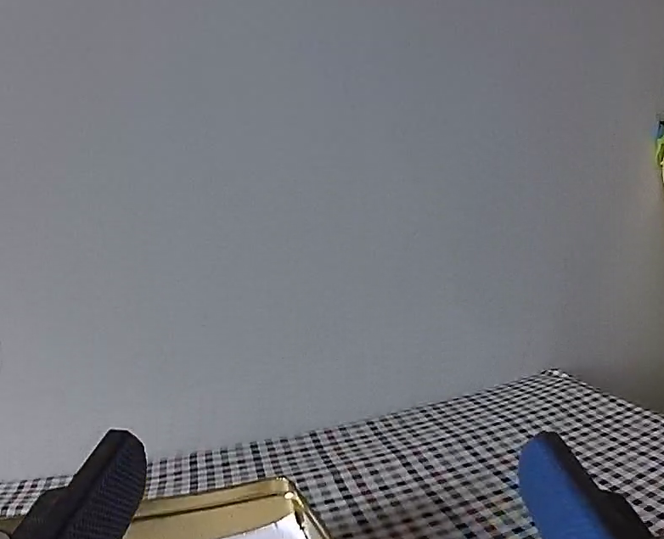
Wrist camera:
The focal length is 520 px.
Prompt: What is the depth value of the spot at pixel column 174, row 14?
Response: 41.4 centimeters

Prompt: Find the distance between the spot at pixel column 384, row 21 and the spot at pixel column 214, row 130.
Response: 19.7 centimeters

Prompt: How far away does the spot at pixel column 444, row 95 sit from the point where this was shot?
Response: 49.6 centimeters

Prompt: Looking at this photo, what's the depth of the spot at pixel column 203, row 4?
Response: 42.0 centimeters

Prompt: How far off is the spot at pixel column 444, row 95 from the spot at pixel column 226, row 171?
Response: 22.8 centimeters

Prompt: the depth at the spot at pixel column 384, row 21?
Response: 47.0 centimeters

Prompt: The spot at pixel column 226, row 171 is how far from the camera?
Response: 44.3 centimeters

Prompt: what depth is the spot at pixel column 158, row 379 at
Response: 44.0 centimeters

